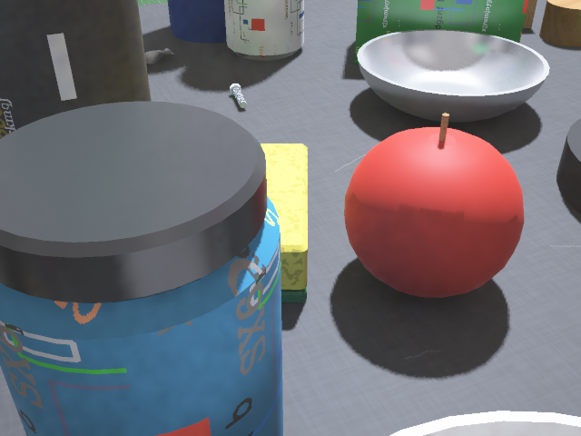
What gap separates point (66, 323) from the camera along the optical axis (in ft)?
0.41

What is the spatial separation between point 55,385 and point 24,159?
0.05 m

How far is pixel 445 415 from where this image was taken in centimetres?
21.1

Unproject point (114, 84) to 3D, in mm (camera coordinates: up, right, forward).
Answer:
(56, -74, 264)

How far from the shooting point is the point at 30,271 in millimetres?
119

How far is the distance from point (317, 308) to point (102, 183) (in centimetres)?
13.9

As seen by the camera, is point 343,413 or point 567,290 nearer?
point 343,413

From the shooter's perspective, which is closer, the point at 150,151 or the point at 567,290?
the point at 150,151

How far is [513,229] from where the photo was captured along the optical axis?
9.09 inches

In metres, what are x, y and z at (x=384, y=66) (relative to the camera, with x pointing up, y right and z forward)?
(0.105, 0.065, 0.436)

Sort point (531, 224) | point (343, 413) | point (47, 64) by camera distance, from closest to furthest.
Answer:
point (343, 413), point (47, 64), point (531, 224)

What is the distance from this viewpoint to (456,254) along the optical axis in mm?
223

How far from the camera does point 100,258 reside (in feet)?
0.38

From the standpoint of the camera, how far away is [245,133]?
153 millimetres

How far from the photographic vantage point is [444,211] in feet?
0.72

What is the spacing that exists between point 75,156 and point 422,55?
0.35 meters

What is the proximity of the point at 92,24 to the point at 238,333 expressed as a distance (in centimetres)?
16.1
